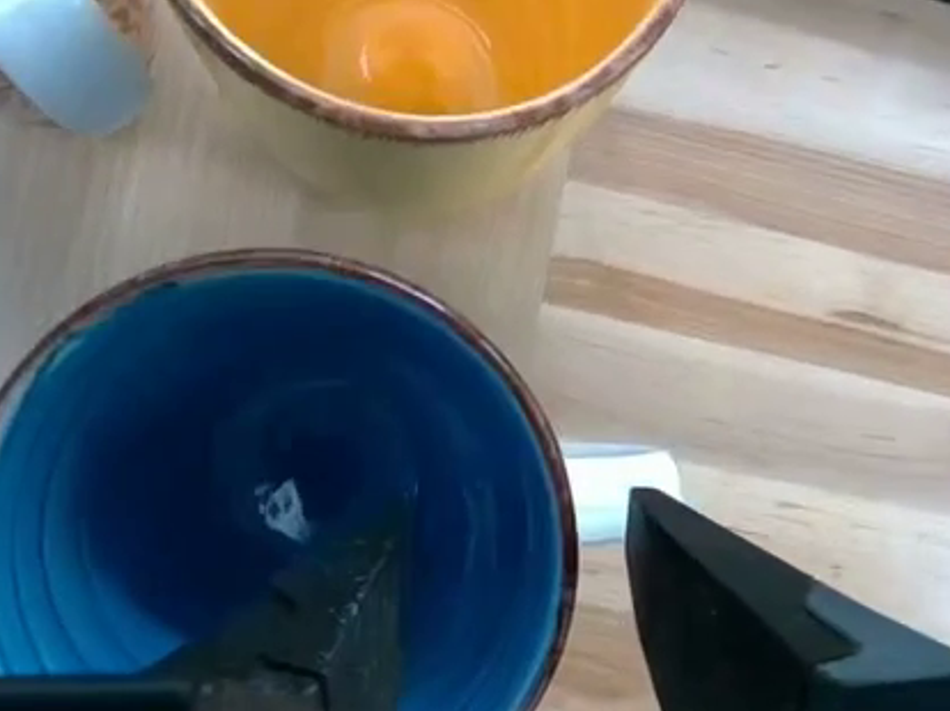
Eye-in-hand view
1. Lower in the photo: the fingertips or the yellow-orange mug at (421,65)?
The fingertips.
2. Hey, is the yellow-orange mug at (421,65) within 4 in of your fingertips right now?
No.
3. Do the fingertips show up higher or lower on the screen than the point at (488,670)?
Higher.
